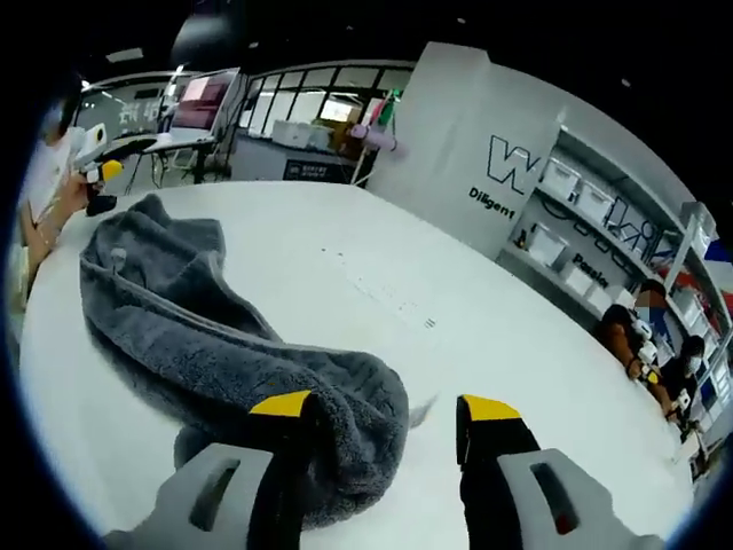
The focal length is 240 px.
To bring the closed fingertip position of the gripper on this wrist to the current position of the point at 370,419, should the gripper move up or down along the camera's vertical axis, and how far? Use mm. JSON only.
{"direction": "down", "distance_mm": 45}

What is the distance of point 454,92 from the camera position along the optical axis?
1.94 m

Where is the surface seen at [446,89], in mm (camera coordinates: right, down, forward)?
(730, -2182, 1961)

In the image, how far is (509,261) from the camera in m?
2.21

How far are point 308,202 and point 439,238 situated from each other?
43.4cm

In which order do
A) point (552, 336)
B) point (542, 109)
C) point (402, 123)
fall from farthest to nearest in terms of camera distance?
point (402, 123), point (542, 109), point (552, 336)

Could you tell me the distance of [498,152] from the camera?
202.2 cm

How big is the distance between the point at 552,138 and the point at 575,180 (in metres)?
0.37

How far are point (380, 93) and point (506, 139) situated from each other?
237.2 centimetres

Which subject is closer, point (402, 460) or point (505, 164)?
point (402, 460)

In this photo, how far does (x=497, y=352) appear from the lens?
35.8 centimetres

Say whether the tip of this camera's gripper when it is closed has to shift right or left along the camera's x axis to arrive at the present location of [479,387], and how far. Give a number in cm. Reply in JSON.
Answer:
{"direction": "right", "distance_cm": 11.7}

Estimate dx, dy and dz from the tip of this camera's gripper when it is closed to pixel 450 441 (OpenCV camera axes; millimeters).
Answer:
(59, 100, 71)

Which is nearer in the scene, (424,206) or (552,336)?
(552,336)

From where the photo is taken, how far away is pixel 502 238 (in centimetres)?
227.4

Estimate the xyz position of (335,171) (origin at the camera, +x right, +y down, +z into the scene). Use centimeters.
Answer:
(-49.8, -126.4, 242.1)

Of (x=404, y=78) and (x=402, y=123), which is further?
(x=404, y=78)

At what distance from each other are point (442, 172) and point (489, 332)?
241.8 cm

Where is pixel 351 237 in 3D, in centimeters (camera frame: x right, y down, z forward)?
(-6.5, -10.7, 52.6)

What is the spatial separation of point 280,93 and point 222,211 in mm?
6209

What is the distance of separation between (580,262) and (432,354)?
8.226 ft

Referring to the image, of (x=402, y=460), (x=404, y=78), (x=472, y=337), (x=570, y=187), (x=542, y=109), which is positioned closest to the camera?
(x=402, y=460)

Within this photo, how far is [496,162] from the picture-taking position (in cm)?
206.9

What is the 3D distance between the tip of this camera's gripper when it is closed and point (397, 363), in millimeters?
147

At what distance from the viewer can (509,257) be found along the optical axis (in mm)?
2193

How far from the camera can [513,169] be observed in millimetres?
1994

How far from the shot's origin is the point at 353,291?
359mm
